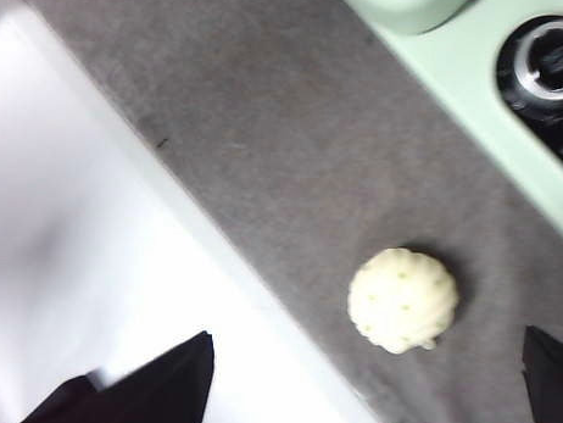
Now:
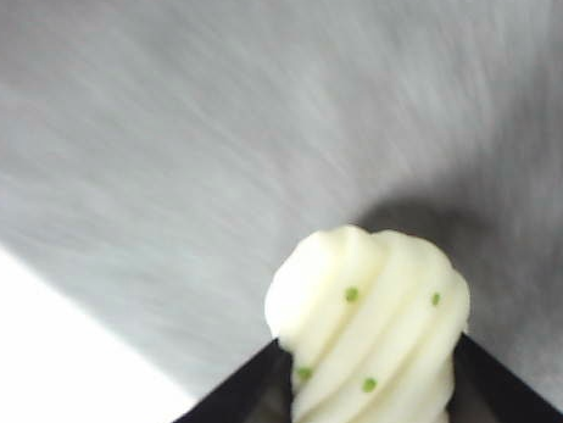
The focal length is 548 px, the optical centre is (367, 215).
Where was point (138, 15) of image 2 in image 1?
[318, 132]
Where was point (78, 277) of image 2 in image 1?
[257, 240]
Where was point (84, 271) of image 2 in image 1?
[261, 238]
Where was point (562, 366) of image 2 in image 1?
[470, 322]
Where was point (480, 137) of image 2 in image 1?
[453, 215]
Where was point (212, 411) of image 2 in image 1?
on the gripper
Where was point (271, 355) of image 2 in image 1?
on the gripper
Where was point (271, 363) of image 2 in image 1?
on the gripper
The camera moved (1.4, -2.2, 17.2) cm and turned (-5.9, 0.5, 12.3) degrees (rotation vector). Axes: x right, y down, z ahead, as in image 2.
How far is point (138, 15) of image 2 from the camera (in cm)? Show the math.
Same point in image 1: (318, 132)
Lens distortion: small
With the camera's turn undone = (318, 132) rotated by (5.9, -0.5, -12.3) degrees = (289, 87)
Disparity in x = 289 − 138 = 151 px
Pixels from centre = 289 − 367 = -78 px
Depth = (focal length × move right − pixels from centre × move ahead) / disparity = (548 × 1.4 − (-78) × 17.2) / 151 = (767.2 − (-1341.6)) / 151 = 2108.8 / 151 = 14.0 cm
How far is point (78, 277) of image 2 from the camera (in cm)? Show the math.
Same point in image 1: (257, 240)
Lens distortion: small
With the camera's turn undone = (257, 240) rotated by (5.9, -0.5, -12.3) degrees = (254, 207)
Disparity in x = 254 − 78 = 176 px
Pixels from centre = 254 − 367 = -113 px
Depth = (focal length × move right − pixels from centre × move ahead) / disparity = (548 × 1.4 − (-113) × 17.2) / 176 = (767.2 − (-1943.6)) / 176 = 2710.8 / 176 = 15.4 cm
